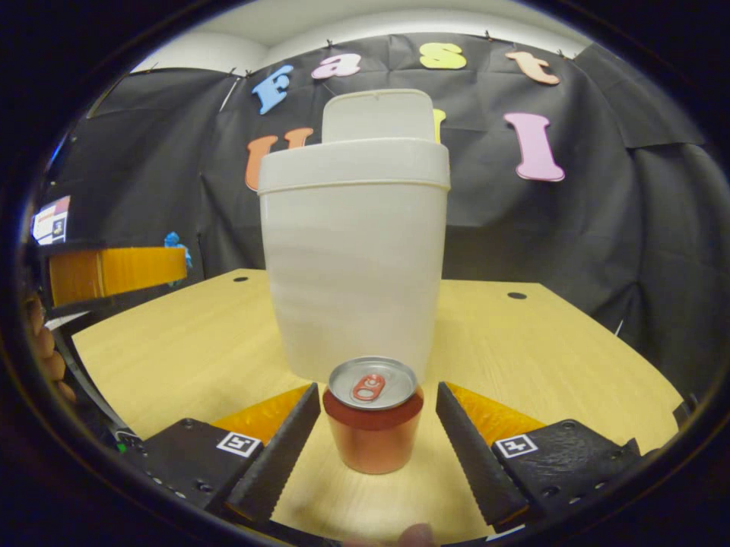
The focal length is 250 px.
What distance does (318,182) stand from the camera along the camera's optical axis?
0.202 m

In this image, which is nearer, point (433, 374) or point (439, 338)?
point (433, 374)

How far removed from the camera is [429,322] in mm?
236

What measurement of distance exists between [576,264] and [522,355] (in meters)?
0.545

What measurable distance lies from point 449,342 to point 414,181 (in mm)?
288

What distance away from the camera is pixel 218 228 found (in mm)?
902

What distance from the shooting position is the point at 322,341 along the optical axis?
0.819 ft

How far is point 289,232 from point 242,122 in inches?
43.83

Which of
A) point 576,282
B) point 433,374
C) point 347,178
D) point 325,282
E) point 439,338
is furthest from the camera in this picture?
point 576,282

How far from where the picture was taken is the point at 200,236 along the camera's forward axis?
913 mm

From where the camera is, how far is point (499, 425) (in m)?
0.076

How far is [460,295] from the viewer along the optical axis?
0.561 metres

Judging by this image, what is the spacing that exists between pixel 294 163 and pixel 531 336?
0.449 meters

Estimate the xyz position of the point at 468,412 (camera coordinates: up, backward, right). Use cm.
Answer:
(-7.9, -9.3, 5.0)

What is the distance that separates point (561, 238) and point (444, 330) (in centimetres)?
55.0

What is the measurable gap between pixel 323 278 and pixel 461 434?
18.6 cm

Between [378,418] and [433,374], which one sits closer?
[378,418]

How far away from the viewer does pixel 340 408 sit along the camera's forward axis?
125 millimetres

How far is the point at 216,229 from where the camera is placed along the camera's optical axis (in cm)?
90.5

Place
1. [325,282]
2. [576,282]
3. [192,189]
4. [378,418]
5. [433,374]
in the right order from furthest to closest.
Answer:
[192,189], [576,282], [433,374], [325,282], [378,418]

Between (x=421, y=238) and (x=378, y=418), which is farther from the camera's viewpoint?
(x=421, y=238)

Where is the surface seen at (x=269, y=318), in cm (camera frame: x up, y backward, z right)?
(-10.3, -45.8, -19.7)

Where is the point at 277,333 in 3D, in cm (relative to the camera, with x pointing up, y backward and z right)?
(-12.0, -40.2, -15.9)
